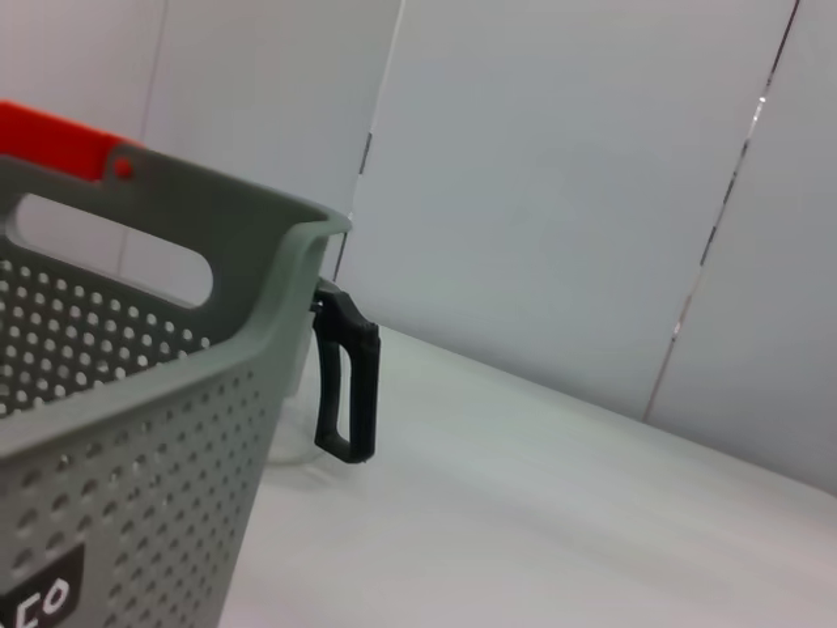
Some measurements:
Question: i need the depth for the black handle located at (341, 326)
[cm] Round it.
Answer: The black handle located at (341, 326) sits 50 cm from the camera.

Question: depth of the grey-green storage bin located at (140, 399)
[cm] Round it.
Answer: In camera coordinates, the grey-green storage bin located at (140, 399) has a depth of 19 cm.

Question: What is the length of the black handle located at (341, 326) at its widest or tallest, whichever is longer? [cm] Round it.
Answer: Lengthwise, the black handle located at (341, 326) comes in at around 11 cm.

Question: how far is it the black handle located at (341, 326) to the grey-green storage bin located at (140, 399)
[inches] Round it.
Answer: The distance separating the black handle located at (341, 326) and the grey-green storage bin located at (140, 399) is roughly 12 in.

